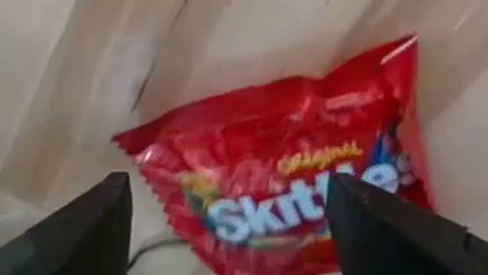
the crinkly red packet lateral position vs fingertips: 1.7 centimeters to the right
the crinkly red packet distance from lens: 12.4 centimeters
